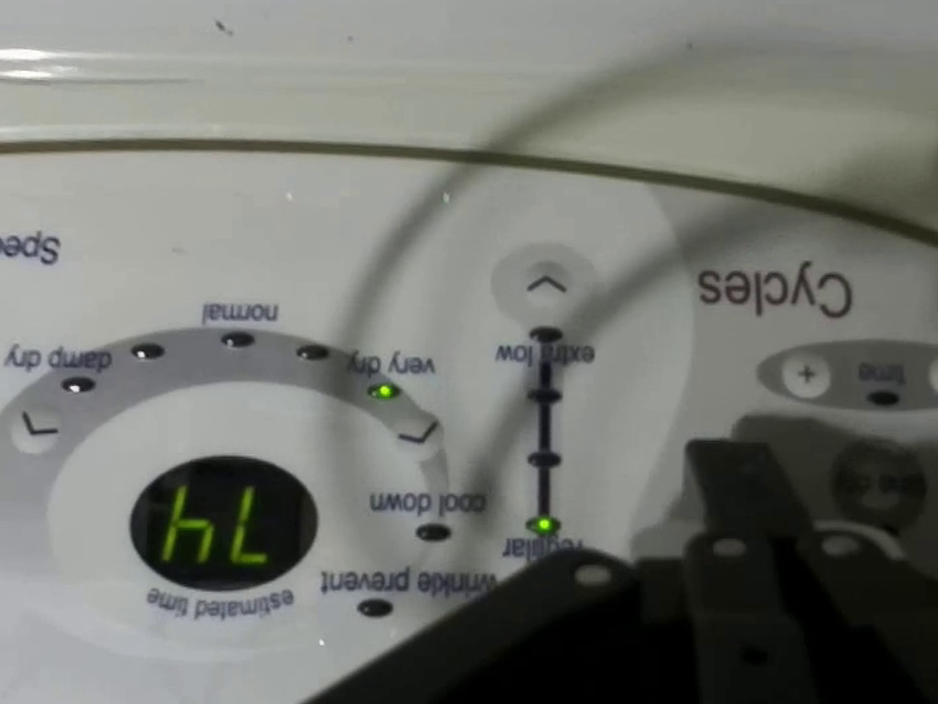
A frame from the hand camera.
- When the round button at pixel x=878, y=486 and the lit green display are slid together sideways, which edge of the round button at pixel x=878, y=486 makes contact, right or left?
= left
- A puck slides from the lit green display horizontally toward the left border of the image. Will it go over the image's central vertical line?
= no
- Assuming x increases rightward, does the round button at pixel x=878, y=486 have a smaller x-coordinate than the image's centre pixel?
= no
